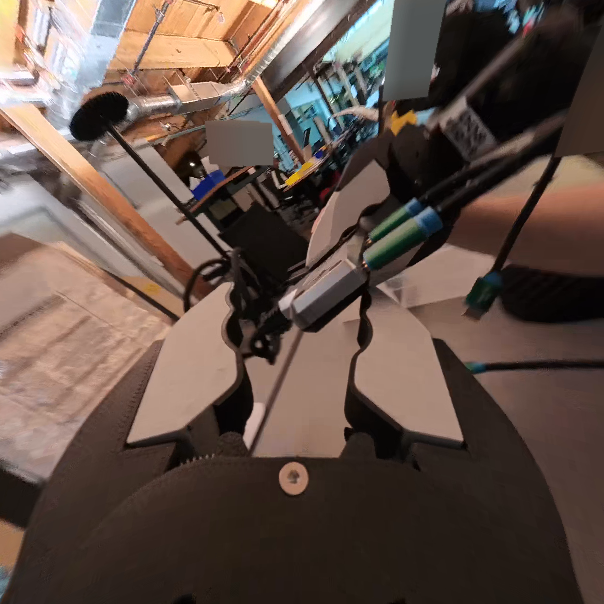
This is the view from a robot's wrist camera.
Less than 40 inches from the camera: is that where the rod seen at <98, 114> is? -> no
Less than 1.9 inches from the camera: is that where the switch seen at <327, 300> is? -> no
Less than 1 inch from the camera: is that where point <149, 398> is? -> no
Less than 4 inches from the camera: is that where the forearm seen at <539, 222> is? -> no
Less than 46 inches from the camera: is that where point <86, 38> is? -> no
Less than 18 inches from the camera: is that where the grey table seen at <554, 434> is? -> yes
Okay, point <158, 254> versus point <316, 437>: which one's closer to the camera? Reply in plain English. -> That's point <316, 437>.
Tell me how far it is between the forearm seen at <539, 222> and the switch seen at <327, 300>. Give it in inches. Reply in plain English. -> About 11.2 inches.
